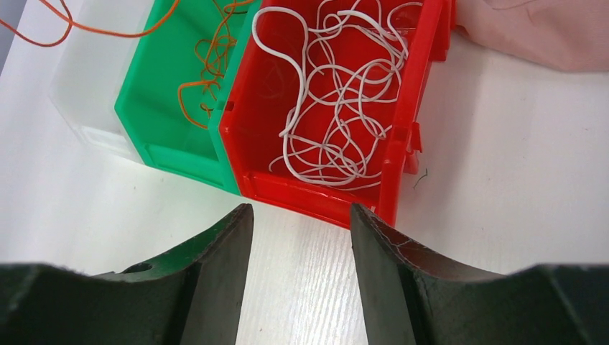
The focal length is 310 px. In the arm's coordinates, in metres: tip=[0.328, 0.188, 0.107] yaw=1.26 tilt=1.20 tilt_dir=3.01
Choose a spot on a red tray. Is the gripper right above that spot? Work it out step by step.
Red tray: pixel (261, 102)
Where the gripper would land: (339, 222)
Error right in the image ≈ -0.048 m
Error up in the image ≈ 0.084 m
Image right, in the arm's axes = (cos(yaw), sin(yaw)) = (cos(1.26), sin(1.26)) = (0.306, 0.952)
Image up, in the arm's axes = (-sin(yaw), cos(yaw)) = (-0.952, 0.306)
Move = error right × image right + error up × image up = -0.048 × (0.306, 0.952) + 0.084 × (-0.952, 0.306) = (-0.095, -0.020) m
New position = tip + move = (0.328, 0.188) + (-0.095, -0.020) = (0.233, 0.168) m
Length of the move = √((-0.095)² + (-0.020)²) = 0.097 m
Lined up (within 0.02 m)? 0.097 ≥ 0.02, so no
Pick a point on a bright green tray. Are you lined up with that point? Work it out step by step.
Bright green tray: pixel (146, 113)
Where the gripper would land: (339, 222)
Error right in the image ≈ -0.171 m
Error up in the image ≈ 0.103 m
Image right, in the arm's axes = (cos(yaw), sin(yaw)) = (cos(1.26), sin(1.26)) = (0.306, 0.952)
Image up, in the arm's axes = (-sin(yaw), cos(yaw)) = (-0.952, 0.306)
Move = error right × image right + error up × image up = -0.171 × (0.306, 0.952) + 0.103 × (-0.952, 0.306) = (-0.150, -0.131) m
New position = tip + move = (0.328, 0.188) + (-0.150, -0.131) = (0.178, 0.057) m
Length of the move = √((-0.150)² + (-0.131)²) = 0.199 m
Lined up (within 0.02 m)? 0.199 ≥ 0.02, so no
